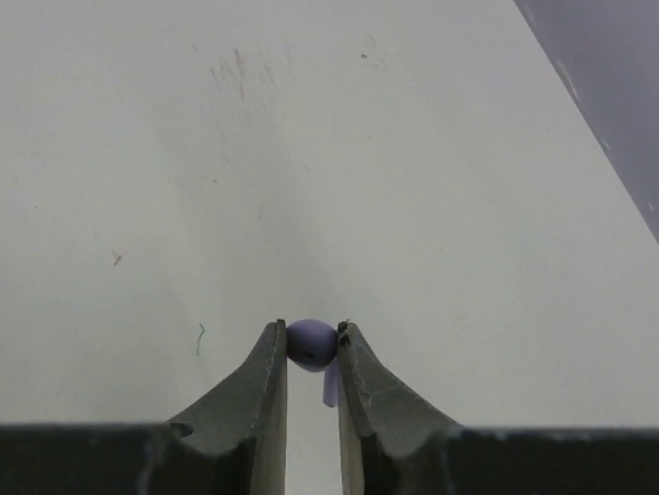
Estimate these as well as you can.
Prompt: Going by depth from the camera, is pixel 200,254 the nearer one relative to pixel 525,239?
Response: Yes

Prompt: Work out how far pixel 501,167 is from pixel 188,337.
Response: Approx. 0.259 m

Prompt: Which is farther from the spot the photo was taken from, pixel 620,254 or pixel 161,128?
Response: Pixel 620,254

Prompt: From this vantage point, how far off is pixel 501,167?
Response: Approx. 0.383 m

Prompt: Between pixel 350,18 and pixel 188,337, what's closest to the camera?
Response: Pixel 188,337

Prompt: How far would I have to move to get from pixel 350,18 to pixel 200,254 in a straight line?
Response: Approx. 0.221 m

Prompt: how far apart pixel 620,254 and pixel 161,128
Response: Approx. 0.345 m

